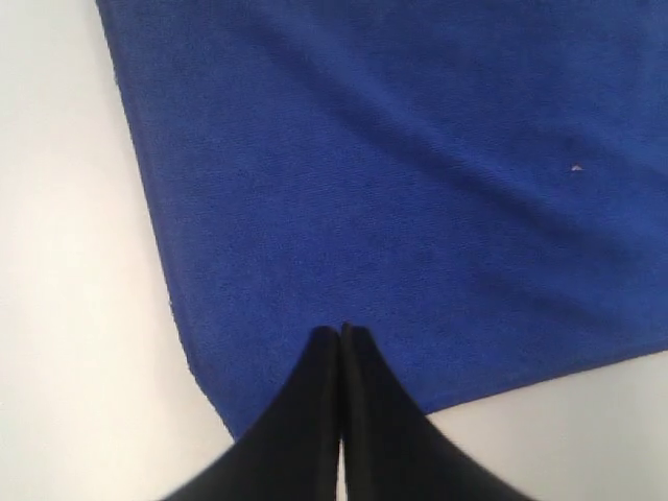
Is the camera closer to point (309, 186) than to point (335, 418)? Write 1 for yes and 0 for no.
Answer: 0
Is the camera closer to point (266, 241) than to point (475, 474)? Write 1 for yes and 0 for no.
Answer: 0
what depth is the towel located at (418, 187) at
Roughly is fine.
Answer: 25 cm.
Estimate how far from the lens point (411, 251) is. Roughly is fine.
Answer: 25 cm.
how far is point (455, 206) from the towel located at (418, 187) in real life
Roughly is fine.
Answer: 2 cm.
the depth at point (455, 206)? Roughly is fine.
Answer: 25 cm.
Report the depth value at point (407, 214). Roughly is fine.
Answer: 25 cm.
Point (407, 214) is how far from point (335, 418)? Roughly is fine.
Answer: 17 cm.
